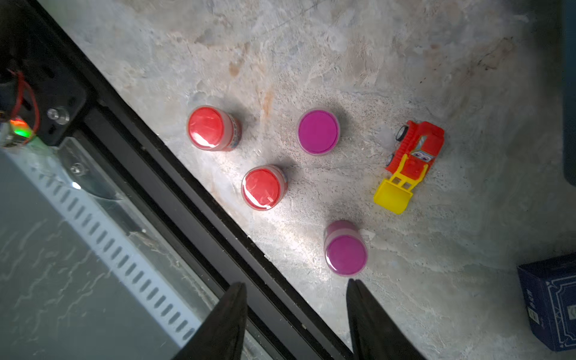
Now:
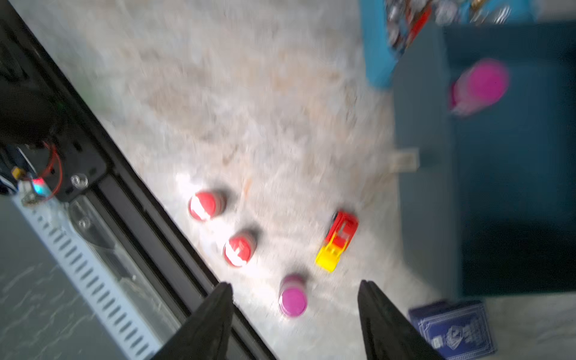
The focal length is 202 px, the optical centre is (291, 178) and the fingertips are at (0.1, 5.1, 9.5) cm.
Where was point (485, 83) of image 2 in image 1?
out of view
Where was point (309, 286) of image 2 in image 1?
[365, 233]
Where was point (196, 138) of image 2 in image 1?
[190, 41]
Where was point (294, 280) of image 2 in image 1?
[345, 226]
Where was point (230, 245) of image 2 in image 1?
[252, 185]
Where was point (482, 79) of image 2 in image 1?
out of view
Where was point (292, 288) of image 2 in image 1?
[342, 237]
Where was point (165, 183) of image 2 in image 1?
[160, 110]
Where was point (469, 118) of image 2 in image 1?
out of view
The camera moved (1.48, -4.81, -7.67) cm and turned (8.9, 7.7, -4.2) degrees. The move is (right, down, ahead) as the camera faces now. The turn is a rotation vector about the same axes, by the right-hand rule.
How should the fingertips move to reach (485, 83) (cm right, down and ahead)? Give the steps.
Same point in image 1: out of view, so can't triangulate
Depth by eye: about 17.1 cm
Right of the camera: about 16.5 cm
Down from the camera: about -7.5 cm
From the fingertips = (right, down, depth) - fingertips = (16.5, -7.5, 17.1) - (0.1, 5.1, 9.5) = (16.4, -12.6, 7.6) cm
If I closed now, would that point be between the fingertips? no
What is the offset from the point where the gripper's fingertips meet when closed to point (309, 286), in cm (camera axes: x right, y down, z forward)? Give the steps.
Same point in image 1: (365, 233)
Lens distortion: small
Corrected for the turn = (365, 233) rotated by (-8.9, -7.7, 4.2) degrees = (333, 270)
Parallax in x = 333 - 309 = 24 px
Pixels from centre = 333 - 291 = 42 px
Depth = (focal length * move right - pixels from centre * move ahead) / parallax = (202 * 1.48 - 42 * (-7.67)) / 24 = (298.96 - (-322.14)) / 24 = 621.1 / 24 = 25.9 cm
Right of the camera: about 2.3 cm
Down from the camera: about 12.9 cm
From the fingertips = (right, down, depth) - fingertips = (2.3, 12.9, 25.9) - (0.1, 5.1, 9.5) = (2.2, 7.8, 16.4) cm
If I closed now, would that point be between the fingertips? no
